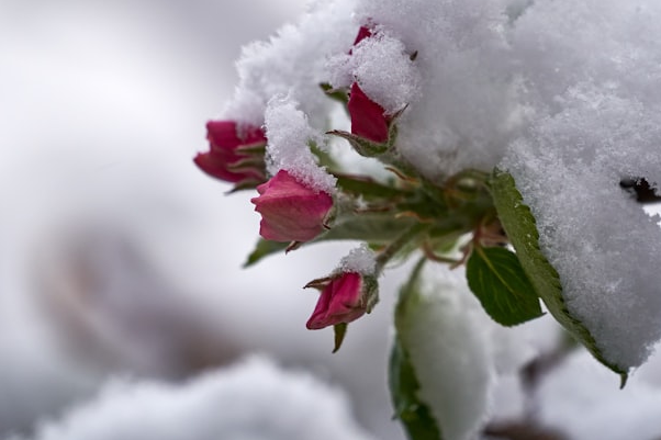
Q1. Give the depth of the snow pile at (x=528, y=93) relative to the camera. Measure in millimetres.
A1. 183

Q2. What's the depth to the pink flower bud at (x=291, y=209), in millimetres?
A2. 162

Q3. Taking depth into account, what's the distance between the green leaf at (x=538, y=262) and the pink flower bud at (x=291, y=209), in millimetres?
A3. 38

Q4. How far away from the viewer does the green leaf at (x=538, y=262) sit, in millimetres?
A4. 155

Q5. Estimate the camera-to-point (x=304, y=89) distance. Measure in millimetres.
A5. 194

